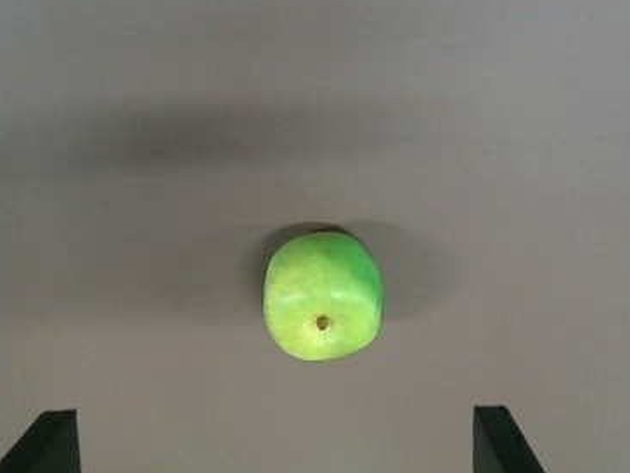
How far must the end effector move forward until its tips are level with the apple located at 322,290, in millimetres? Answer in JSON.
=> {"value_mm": 241}
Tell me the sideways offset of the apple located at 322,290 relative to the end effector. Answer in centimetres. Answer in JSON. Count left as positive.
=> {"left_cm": -1.4}
